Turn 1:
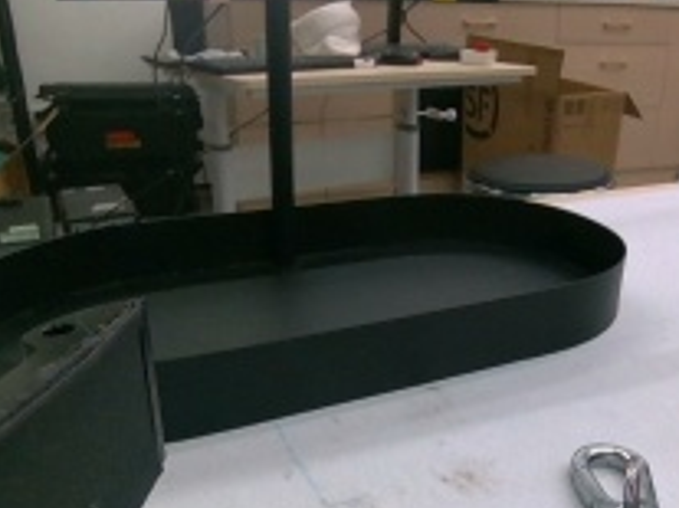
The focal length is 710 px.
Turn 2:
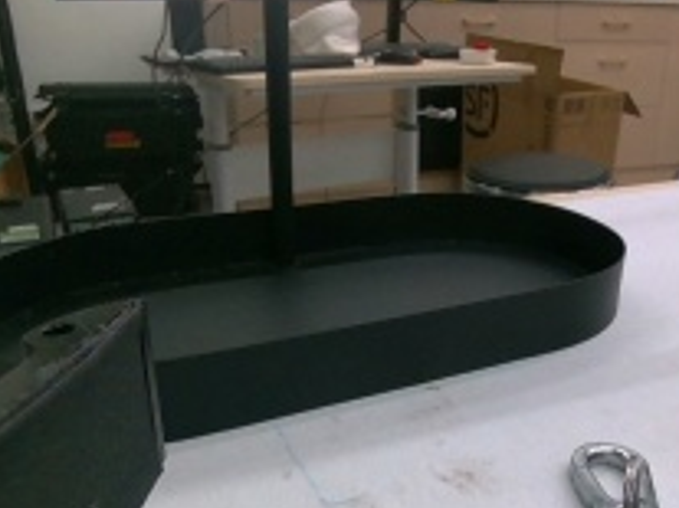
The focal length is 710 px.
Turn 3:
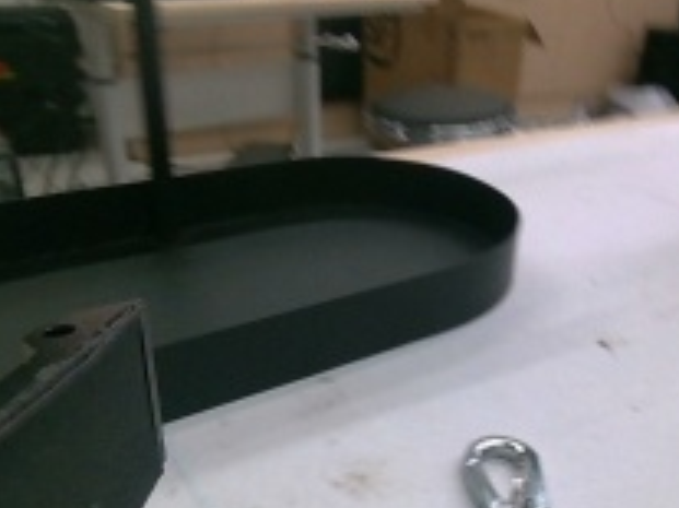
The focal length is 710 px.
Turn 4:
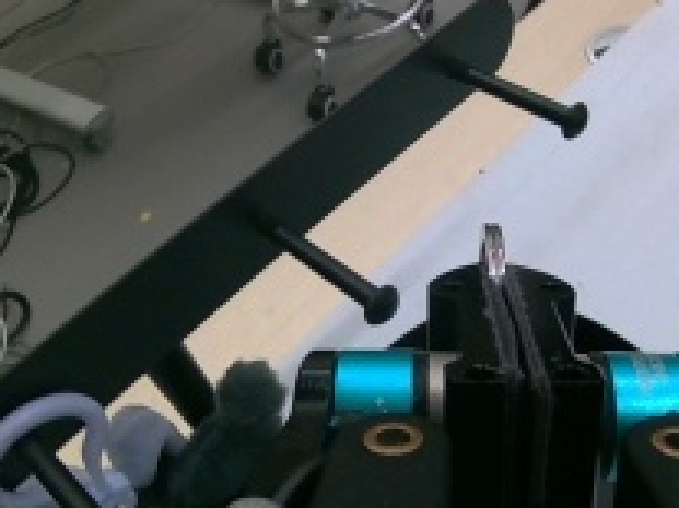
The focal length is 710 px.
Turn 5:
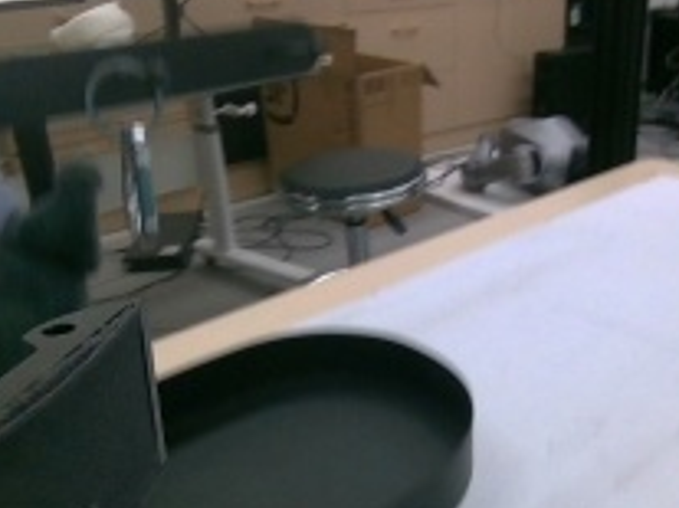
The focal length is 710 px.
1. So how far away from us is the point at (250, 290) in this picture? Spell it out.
two hundred ten centimetres
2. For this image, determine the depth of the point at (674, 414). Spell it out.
thirty-five centimetres
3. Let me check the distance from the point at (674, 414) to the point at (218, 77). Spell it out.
twenty-eight centimetres
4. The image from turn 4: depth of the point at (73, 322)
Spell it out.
fourteen centimetres
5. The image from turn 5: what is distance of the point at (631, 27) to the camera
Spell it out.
one hundred forty centimetres
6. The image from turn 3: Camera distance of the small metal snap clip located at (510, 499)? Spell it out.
twenty centimetres
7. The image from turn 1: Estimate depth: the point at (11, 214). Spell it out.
one hundred fifty-eight centimetres
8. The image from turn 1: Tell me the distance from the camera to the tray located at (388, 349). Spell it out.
twenty-six centimetres
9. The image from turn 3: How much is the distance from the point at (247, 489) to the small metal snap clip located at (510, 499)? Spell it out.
eight centimetres
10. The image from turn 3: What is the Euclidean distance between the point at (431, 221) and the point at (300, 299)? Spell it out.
eleven centimetres
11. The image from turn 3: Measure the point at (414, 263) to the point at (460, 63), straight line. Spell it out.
two hundred six centimetres
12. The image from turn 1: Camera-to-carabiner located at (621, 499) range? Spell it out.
twenty centimetres
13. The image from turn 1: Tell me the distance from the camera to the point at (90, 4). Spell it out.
two hundred eighty-four centimetres
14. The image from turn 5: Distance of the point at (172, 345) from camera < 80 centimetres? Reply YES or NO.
YES
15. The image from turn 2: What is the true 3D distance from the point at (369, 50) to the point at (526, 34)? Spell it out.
one hundred nine centimetres
